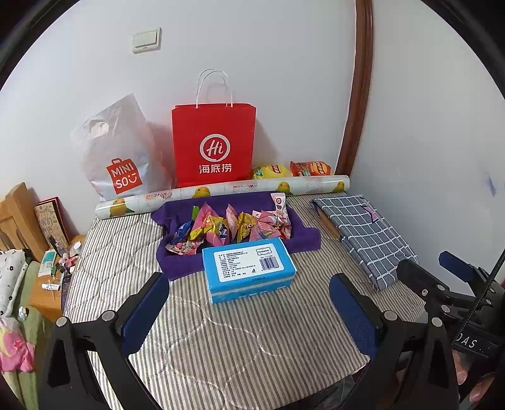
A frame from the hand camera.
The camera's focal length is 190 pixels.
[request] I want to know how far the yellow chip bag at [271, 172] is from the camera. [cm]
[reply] 64.9 cm.
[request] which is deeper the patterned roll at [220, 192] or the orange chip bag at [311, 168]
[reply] The orange chip bag.
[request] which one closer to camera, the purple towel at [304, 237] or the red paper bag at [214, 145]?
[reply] The purple towel.
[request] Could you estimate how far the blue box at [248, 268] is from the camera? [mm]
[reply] 323 mm.
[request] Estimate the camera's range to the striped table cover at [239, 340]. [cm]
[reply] 27.2 cm.
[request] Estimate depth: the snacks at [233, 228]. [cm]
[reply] 41.9 cm.
